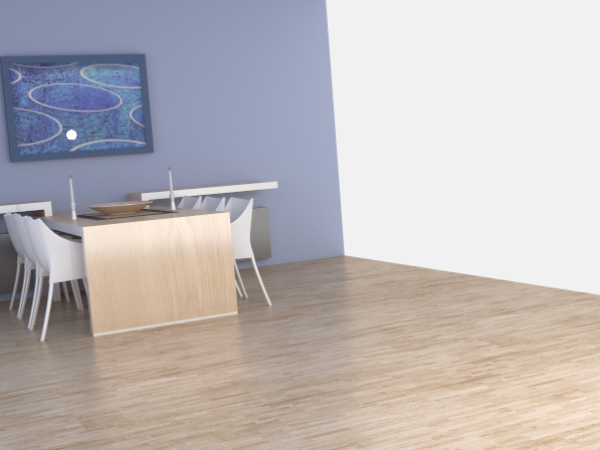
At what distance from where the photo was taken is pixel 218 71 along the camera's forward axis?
8583 mm

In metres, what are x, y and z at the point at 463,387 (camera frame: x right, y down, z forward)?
(0.73, 0.72, 3.93)

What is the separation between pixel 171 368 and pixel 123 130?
12.7 feet

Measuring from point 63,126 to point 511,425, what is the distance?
5.66 m

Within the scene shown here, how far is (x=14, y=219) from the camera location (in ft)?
21.3

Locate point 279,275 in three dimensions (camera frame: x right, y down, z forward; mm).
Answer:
(-180, 459, 8071)

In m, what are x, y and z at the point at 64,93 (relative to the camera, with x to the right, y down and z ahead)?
(-2.07, -1.15, 7.94)

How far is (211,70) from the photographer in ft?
28.1

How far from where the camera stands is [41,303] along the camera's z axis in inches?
295

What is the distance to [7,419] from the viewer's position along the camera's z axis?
404 cm

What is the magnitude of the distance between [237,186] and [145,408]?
435 cm

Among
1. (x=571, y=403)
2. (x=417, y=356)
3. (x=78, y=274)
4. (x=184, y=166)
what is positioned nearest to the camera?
(x=571, y=403)

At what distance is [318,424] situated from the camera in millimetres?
3579

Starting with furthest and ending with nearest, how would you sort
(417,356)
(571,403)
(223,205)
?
(223,205) → (417,356) → (571,403)

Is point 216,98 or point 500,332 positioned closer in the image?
point 500,332

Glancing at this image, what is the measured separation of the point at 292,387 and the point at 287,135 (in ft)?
16.5

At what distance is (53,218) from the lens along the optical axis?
281 inches

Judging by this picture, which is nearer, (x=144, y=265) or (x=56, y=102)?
(x=144, y=265)

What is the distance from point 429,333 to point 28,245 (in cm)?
304

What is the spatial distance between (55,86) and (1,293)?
1.87m

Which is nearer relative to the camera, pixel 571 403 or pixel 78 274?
pixel 571 403

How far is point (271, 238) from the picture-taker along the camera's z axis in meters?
8.89

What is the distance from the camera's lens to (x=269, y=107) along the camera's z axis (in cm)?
882
